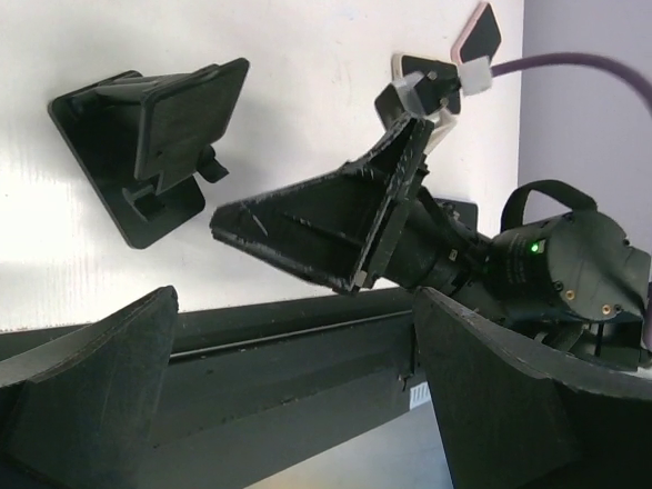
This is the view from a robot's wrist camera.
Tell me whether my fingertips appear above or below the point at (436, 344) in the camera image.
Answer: In the camera image, the fingertips are above the point at (436, 344).
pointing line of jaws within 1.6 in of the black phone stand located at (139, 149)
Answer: no
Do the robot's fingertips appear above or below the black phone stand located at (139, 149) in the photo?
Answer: In the photo, the robot's fingertips are below the black phone stand located at (139, 149).
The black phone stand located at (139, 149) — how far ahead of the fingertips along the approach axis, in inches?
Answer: Something like 3.9 in.
